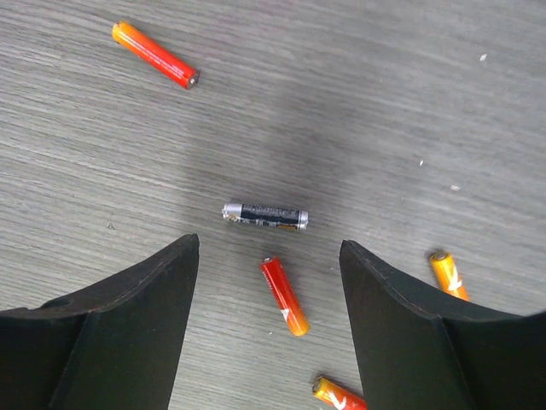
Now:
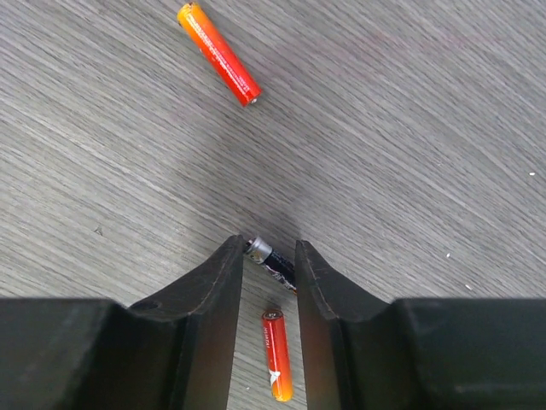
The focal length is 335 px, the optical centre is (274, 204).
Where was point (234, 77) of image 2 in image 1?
[168, 67]
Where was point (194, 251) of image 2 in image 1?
[187, 222]
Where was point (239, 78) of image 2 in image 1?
[172, 66]
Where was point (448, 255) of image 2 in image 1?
[421, 163]
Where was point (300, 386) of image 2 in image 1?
[318, 322]
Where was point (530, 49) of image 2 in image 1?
out of view
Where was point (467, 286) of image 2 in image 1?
[454, 187]
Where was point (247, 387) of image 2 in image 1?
[270, 332]
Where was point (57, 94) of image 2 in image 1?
[51, 129]
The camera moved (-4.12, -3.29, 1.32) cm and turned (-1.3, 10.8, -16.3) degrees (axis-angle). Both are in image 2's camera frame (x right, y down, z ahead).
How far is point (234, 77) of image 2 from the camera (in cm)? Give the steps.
Match in image 1: (168, 67)
Lens distortion: small
With the camera's turn undone = (168, 67) rotated by (1.3, -10.8, 16.3) degrees = (142, 12)
Shift in x = 142 - 234 = -92 px
Pixels from centre = 142 - 274 = -132 px
Depth = (focal length · move right - pixels from centre · move ahead) / shift = (335 · (-4.12) - (-132) · 1.32) / (-92) = (-1380.2 - (-174.24)) / (-92) = -1205.96 / (-92) = 13.1 cm
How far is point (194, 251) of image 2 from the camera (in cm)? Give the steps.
Match in image 1: (187, 222)
Lens distortion: small
With the camera's turn undone = (187, 222) rotated by (1.3, -10.8, 16.3) degrees = (116, 179)
Shift in x = 116 - 194 = -78 px
Pixels from centre = 116 - 274 = -158 px
Depth = (focal length · move right - pixels from centre · move ahead) / shift = (335 · (-4.12) - (-158) · 1.32) / (-78) = (-1380.2 - (-208.56)) / (-78) = -1171.64 / (-78) = 15.0 cm
